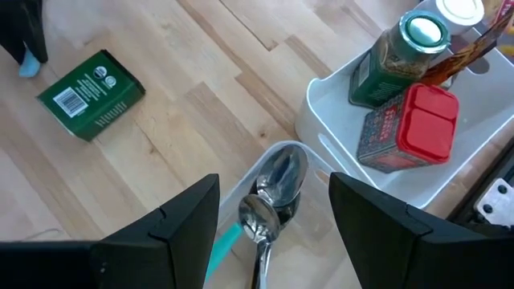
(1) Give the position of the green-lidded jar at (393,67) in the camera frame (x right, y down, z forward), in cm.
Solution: (12.3, -6.8, 23.1)
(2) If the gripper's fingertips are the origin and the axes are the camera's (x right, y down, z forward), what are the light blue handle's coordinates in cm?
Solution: (-3.9, 7.0, 11.3)
